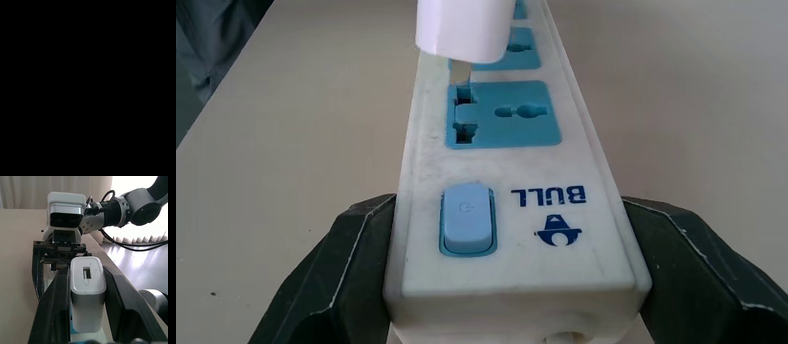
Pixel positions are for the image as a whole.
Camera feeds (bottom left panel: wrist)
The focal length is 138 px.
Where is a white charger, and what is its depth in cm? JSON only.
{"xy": [87, 291], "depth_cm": 8.0}
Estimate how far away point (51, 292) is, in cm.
6.8
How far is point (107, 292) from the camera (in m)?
0.081
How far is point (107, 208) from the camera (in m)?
0.288
